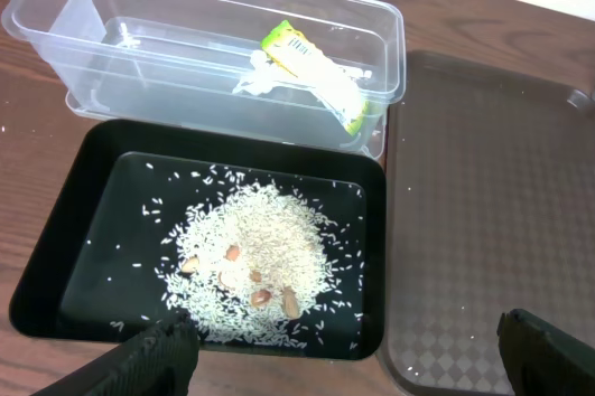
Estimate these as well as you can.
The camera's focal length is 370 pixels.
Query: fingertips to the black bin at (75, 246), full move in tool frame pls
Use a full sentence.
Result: It's 9.0 inches left, 3.8 inches down and 7.3 inches forward in the gripper's frame.
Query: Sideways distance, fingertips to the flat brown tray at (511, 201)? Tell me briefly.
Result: Should be 7.5 inches right.
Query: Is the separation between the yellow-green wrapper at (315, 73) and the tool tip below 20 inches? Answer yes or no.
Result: yes
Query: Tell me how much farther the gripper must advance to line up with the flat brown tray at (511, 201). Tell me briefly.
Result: That'd be 11.9 inches.
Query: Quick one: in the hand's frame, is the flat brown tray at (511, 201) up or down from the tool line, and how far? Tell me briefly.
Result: Move 4.4 inches down.
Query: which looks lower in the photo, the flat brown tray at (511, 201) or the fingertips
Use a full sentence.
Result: The fingertips are lower in the photo.
